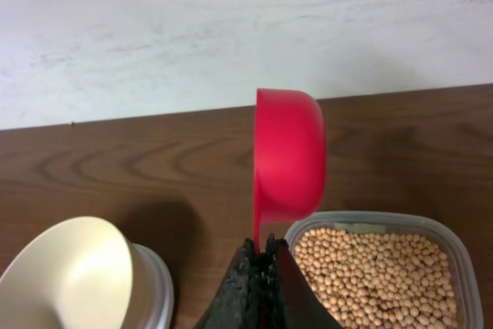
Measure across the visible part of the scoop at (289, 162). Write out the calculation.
Actual size: about 4.6 cm
Opposite edges: (289, 221), (290, 91)
Size in pixels = sqrt((290 - 289)^2 + (221 - 91)^2) = 130 px
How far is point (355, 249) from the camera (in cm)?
28.7
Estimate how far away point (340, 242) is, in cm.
29.3
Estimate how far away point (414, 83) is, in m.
0.433
